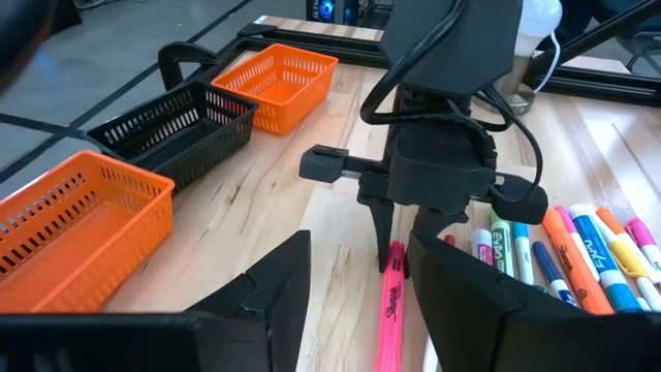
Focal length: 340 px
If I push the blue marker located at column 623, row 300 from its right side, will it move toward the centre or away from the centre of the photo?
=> toward the centre
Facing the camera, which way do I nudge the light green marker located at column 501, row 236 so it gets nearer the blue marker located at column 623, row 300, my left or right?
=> left
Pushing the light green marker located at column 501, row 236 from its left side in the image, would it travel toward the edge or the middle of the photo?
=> the edge
